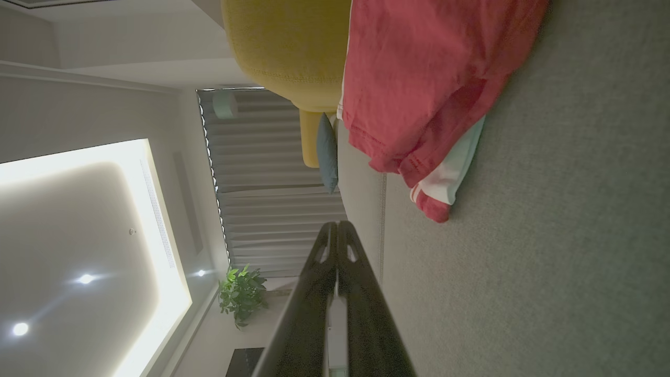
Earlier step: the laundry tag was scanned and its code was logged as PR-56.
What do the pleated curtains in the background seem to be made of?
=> They seem to be made of grey fabric.
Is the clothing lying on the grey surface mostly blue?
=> No, it's mostly red.
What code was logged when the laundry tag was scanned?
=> PR-56
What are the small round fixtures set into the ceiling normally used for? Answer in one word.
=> Lighting
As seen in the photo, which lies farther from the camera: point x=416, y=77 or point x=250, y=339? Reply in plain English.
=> Point x=250, y=339 is deeper.
